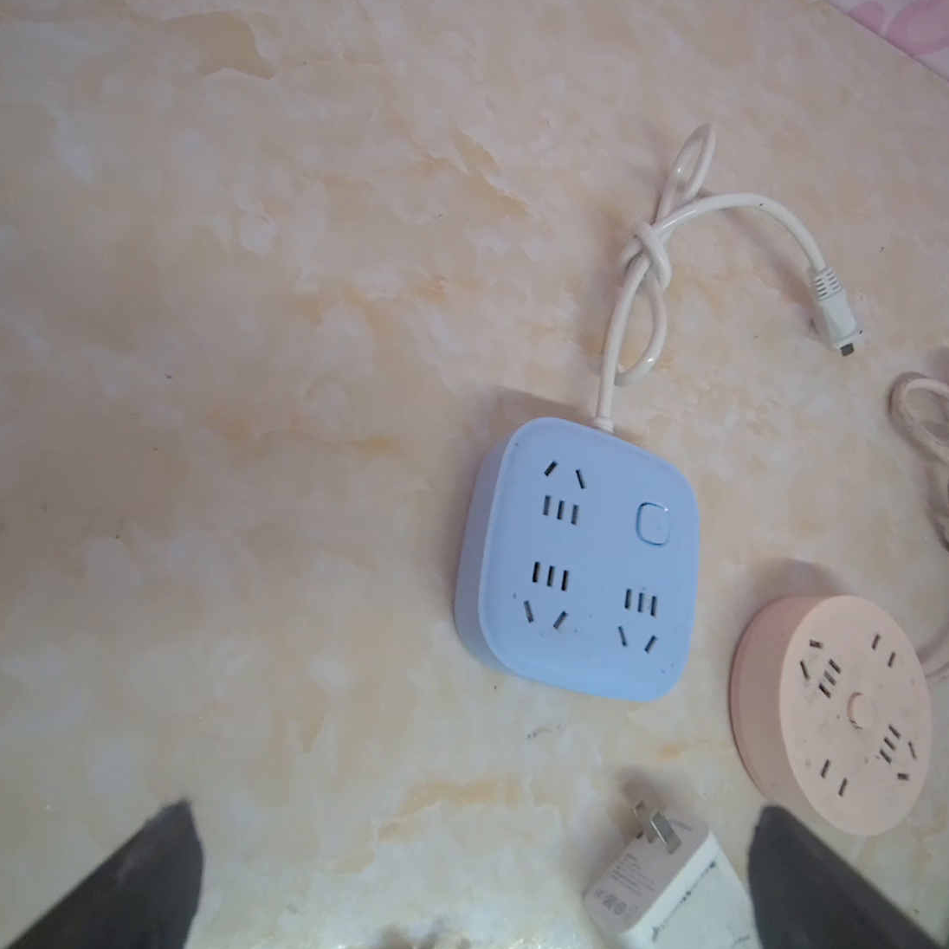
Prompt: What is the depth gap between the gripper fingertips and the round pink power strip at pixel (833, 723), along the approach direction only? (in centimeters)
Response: Roughly 13.0 cm ahead of the tips.

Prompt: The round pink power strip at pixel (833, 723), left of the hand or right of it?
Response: From what I can see, right.

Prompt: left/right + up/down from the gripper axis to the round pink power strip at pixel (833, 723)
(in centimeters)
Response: Shift 16.3 cm right and 11.1 cm down.

